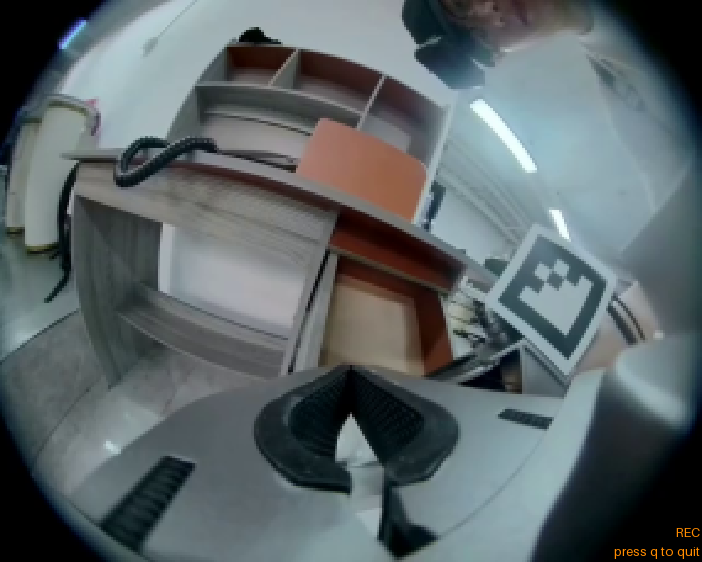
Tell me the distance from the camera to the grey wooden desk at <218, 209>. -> Roughly 153 mm.
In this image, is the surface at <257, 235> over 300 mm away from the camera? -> No.
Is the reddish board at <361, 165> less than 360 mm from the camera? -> Yes.
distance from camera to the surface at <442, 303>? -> Roughly 240 mm.
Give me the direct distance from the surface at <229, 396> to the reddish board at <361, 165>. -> Roughly 214 mm.
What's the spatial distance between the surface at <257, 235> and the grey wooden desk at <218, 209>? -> Roughly 59 mm.
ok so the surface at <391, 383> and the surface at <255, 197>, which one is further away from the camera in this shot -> The surface at <255, 197>.
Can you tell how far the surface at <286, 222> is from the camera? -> Roughly 174 mm.
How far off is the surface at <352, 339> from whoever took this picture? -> Roughly 207 mm.
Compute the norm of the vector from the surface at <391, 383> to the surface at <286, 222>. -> Roughly 180 mm.
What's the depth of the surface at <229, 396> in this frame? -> Roughly 52 mm.
